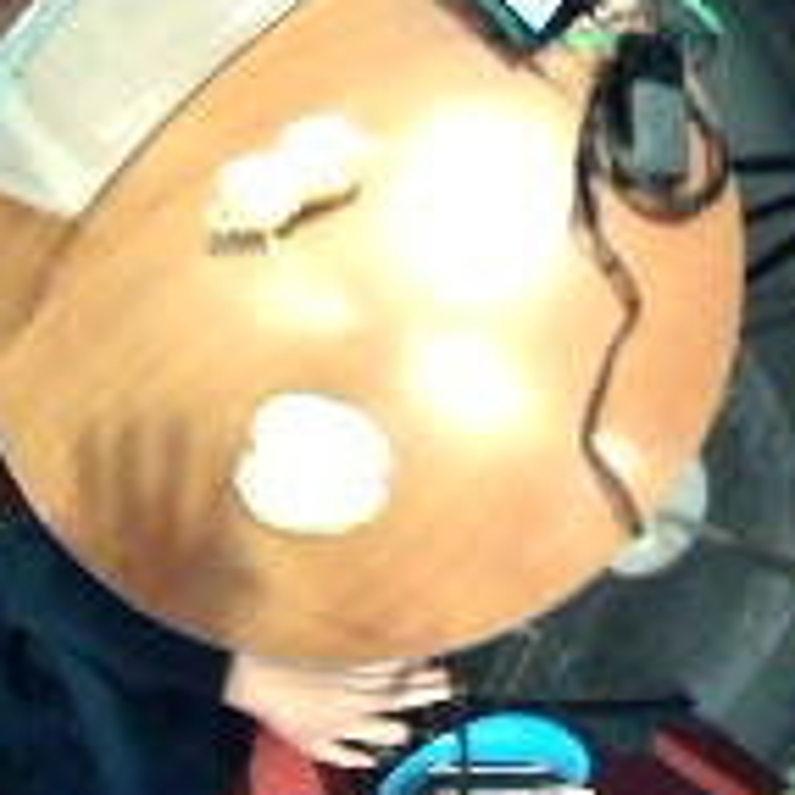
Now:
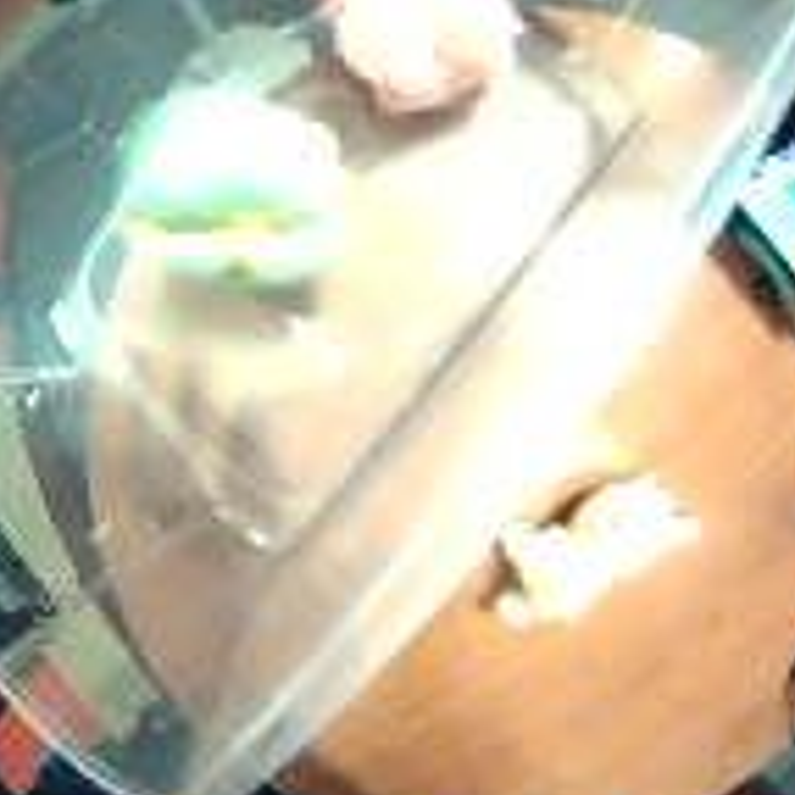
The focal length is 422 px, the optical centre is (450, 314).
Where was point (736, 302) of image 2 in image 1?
[469, 41]
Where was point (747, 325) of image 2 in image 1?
[480, 56]
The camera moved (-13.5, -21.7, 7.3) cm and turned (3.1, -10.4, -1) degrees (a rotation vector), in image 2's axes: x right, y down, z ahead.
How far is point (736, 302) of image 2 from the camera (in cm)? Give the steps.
Match in image 1: (469, 41)
Lens distortion: too large to triangulate
Depth ≈ 26.8 cm
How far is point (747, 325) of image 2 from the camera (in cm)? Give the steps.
Match in image 1: (480, 56)
Lens distortion: too large to triangulate
Depth ≈ 26.5 cm
